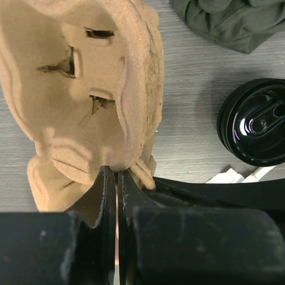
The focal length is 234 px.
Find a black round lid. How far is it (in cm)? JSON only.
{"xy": [264, 120], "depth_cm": 24.6}
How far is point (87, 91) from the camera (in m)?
0.168
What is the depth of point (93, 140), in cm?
15.1
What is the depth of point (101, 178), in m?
0.119
